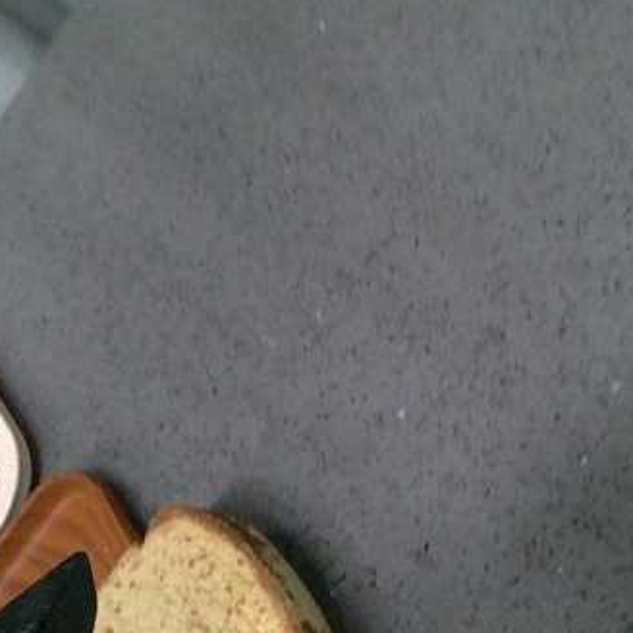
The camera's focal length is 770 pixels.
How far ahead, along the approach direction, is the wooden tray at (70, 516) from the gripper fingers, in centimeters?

20.3 centimeters

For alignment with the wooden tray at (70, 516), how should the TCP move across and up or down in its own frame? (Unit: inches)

5.1 inches left and 6.1 inches down

